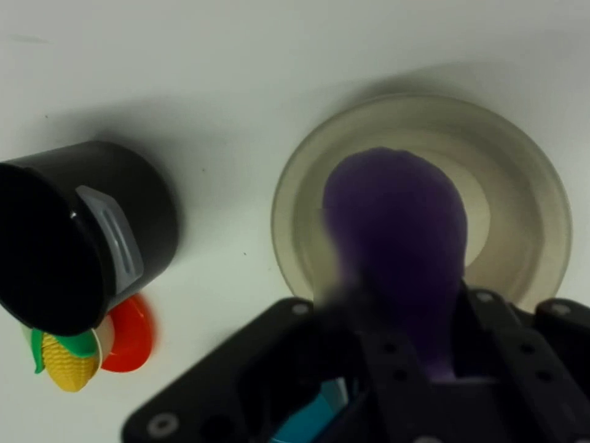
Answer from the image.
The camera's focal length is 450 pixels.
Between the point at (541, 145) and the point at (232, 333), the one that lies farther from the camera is the point at (232, 333).
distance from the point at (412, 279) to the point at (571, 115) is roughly 161 millimeters
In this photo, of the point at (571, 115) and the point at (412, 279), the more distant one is the point at (571, 115).
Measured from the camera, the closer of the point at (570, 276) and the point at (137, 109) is the point at (570, 276).
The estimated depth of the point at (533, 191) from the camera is 222 millimeters.
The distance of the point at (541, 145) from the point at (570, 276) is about 81 millimeters.
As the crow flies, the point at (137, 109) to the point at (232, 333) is 181 millimeters.
